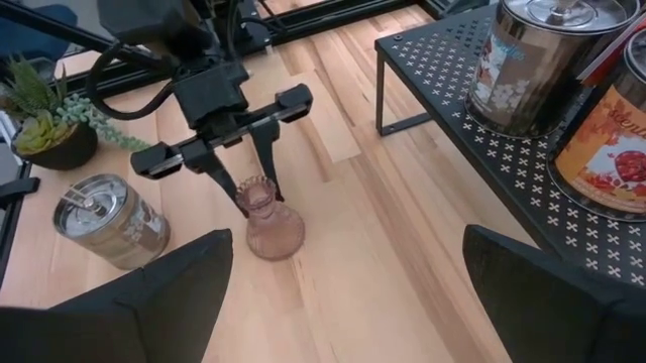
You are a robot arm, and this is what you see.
range to the orange label from gripper tips: 178 mm
forward reach from the gripper tips to the tin at (104, 216): 194 mm
the tin at (104, 216) lateral offset relative to the gripper: left 225 mm
